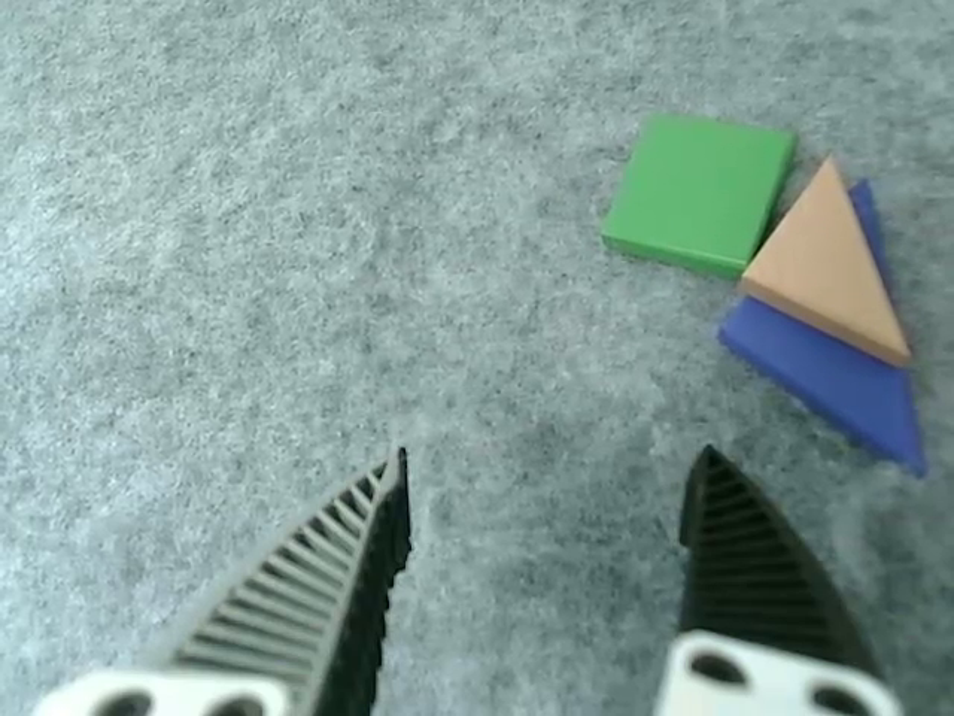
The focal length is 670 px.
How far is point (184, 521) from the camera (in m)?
0.18
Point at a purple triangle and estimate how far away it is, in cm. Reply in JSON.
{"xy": [862, 394], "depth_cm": 13.8}
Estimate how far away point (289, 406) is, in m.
0.18
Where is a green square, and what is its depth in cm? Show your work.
Pixel: (701, 185)
Endpoints: (627, 165), (769, 213)
Apparent span = √((769 - 627)² + (213 - 165)²) = 150 px
Actual span ≈ 3.6 cm
Depth = focal length × actual span / apparent span = 670 × 3.6 / 150 = 16.1 cm
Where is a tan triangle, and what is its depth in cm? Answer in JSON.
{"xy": [813, 269], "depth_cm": 14.2}
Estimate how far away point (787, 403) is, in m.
0.15
